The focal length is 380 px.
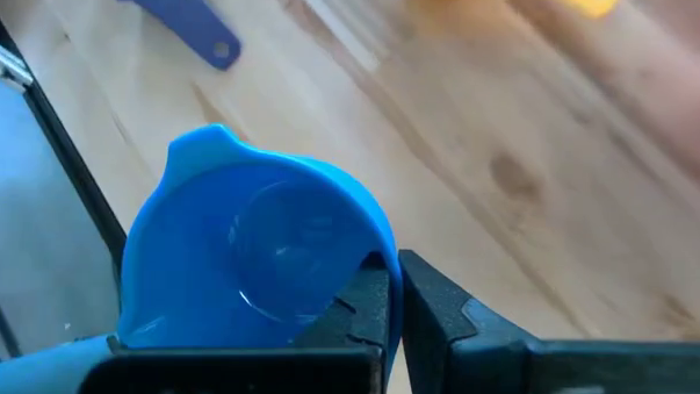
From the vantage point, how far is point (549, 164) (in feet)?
0.692

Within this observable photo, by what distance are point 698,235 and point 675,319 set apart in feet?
0.146

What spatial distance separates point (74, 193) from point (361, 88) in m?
0.265

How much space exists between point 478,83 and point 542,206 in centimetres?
8.2

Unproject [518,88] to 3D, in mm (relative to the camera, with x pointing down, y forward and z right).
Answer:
(-63, 219, 99)

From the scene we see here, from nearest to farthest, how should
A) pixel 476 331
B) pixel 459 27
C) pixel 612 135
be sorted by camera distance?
pixel 476 331
pixel 612 135
pixel 459 27

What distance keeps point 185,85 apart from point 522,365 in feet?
1.033

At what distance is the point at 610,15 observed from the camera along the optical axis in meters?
0.205

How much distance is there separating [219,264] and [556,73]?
20.5cm

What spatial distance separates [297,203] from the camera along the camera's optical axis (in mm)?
128

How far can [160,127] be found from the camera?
0.992ft

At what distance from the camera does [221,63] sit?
11.14 inches

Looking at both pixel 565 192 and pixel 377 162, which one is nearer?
pixel 565 192

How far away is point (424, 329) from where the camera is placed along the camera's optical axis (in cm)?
7.3

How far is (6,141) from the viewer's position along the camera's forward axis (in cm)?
35.8

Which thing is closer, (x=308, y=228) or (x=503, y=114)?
(x=308, y=228)

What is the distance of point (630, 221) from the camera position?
19.7 centimetres

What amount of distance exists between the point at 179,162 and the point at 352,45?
0.187 m

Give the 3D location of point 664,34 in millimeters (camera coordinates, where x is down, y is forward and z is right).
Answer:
(-87, 197, 168)

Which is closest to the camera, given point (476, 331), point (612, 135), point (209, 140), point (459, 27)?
point (476, 331)

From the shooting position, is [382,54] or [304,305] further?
[382,54]

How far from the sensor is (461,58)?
230 millimetres

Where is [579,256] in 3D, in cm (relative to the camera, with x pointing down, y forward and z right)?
(3.3, 20.4, 12.7)
